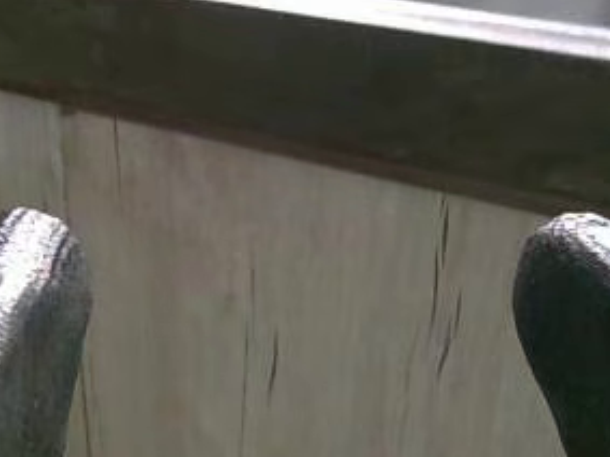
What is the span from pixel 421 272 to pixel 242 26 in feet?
0.576

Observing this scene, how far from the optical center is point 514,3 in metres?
0.921

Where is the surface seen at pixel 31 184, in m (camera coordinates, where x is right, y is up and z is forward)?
(-0.205, 0.033, 0.639)

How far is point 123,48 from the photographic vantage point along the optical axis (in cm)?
52.7

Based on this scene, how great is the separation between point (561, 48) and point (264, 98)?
165 millimetres

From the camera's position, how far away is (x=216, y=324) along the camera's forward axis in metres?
0.617

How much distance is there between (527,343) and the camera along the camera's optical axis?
0.106m

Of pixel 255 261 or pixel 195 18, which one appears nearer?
pixel 195 18

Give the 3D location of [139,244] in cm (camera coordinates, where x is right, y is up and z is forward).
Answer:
(-11.8, -1.1, 61.5)

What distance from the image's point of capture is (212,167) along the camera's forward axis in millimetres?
552

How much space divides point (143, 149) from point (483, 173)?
228mm

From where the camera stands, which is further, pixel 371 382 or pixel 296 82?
pixel 371 382

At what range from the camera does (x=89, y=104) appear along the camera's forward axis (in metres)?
0.569

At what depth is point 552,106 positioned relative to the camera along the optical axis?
0.432 meters

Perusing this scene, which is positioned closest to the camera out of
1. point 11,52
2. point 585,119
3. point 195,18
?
point 585,119

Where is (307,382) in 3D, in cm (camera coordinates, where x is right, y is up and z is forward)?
(0.0, -10.4, 60.3)

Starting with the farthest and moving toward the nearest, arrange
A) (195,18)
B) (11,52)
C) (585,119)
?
(11,52) → (195,18) → (585,119)

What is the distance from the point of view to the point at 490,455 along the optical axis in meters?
0.561

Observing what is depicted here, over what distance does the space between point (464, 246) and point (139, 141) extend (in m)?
0.221

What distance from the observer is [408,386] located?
1.855 ft

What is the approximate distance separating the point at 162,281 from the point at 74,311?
0.536 m

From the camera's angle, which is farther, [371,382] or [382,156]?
[371,382]

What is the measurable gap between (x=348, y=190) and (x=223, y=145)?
84mm
